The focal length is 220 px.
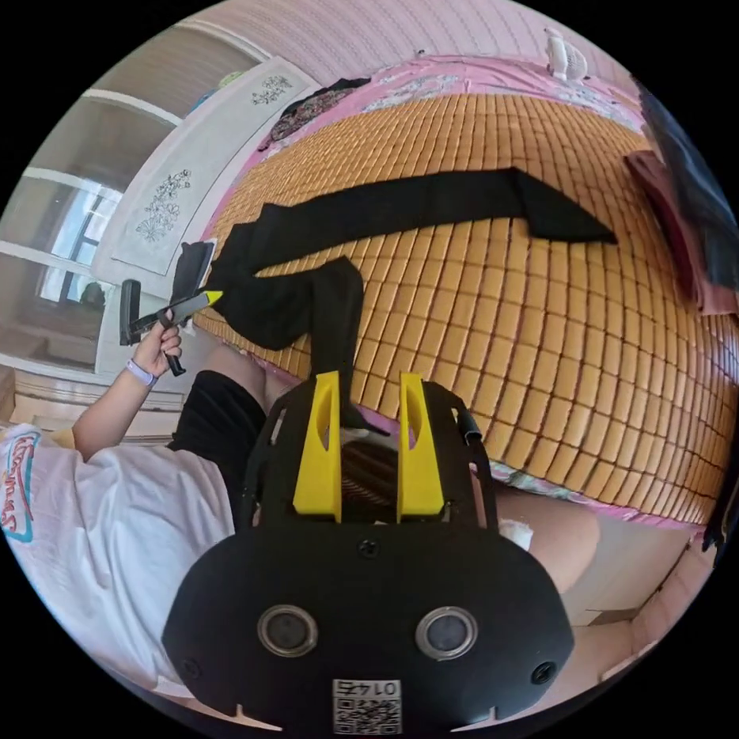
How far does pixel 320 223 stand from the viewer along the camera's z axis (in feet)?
1.037

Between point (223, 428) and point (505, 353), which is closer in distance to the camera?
point (505, 353)

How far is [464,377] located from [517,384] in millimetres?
51

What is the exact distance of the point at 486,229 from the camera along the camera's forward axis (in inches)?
8.09

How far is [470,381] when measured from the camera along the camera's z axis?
0.643 ft

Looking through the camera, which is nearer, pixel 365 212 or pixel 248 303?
pixel 365 212

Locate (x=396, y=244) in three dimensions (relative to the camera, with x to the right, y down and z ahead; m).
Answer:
(0.036, -0.163, 0.263)

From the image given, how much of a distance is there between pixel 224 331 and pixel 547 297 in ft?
1.898

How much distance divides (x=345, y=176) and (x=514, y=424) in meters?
0.507

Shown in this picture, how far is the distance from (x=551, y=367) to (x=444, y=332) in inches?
4.33

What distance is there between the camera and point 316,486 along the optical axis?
2.43 inches

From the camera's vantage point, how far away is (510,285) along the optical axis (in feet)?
0.616

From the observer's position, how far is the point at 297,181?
42.8 cm

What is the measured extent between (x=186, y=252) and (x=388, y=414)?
839mm

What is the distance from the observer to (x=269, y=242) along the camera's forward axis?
0.373 metres

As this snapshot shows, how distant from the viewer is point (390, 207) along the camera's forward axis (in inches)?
10.25

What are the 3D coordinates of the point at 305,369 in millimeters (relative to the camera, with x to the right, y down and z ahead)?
(-90, -1, 302)

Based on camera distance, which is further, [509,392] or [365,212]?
[365,212]

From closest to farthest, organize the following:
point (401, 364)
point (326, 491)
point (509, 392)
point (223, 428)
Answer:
point (326, 491) < point (509, 392) < point (401, 364) < point (223, 428)

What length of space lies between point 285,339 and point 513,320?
301 mm

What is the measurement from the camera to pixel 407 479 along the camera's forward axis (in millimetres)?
64

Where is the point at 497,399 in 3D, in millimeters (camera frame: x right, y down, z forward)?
(117, 27, 182)

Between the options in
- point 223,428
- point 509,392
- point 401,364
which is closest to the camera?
point 509,392
